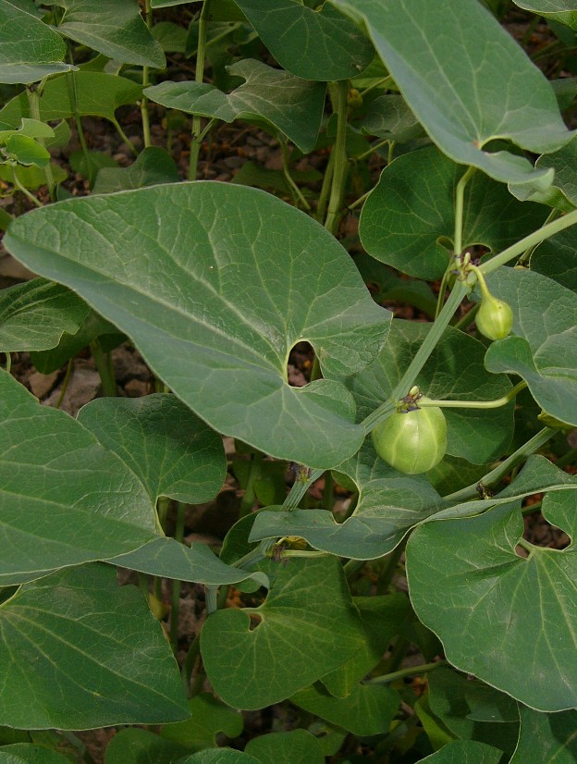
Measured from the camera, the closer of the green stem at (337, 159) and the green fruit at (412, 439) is the green fruit.
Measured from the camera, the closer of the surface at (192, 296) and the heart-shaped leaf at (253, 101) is the surface at (192, 296).
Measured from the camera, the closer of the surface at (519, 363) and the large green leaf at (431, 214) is the surface at (519, 363).
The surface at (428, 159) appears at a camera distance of 43 centimeters.
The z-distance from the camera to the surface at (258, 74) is 49 centimeters.
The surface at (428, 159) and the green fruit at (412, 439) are 12 centimeters apart.
